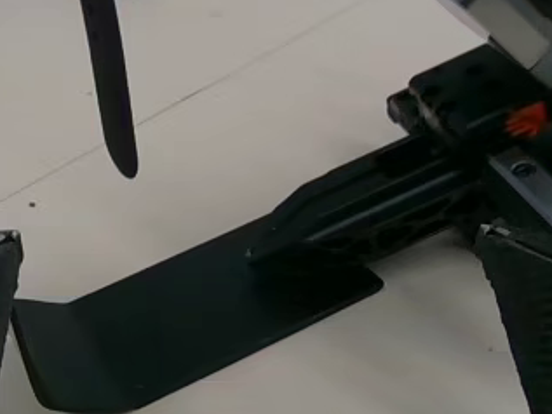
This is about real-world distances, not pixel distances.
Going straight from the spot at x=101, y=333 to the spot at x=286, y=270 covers 0.068 m.
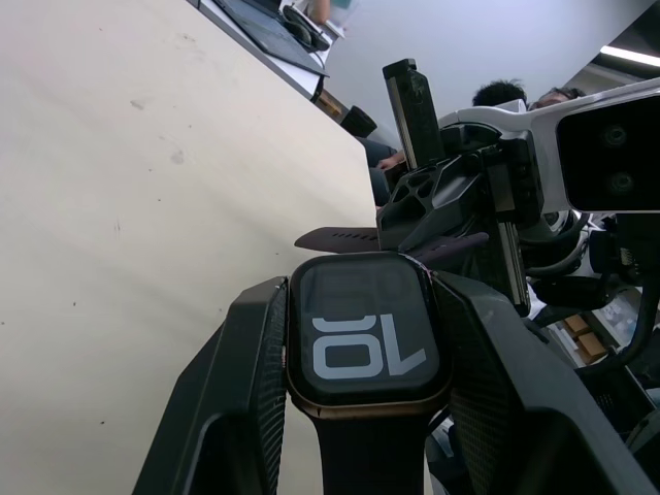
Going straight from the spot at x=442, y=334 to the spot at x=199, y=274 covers 0.162 m.
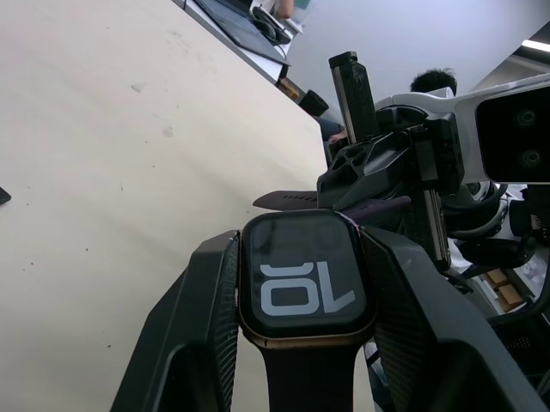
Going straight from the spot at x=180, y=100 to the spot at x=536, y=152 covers 0.313 m.
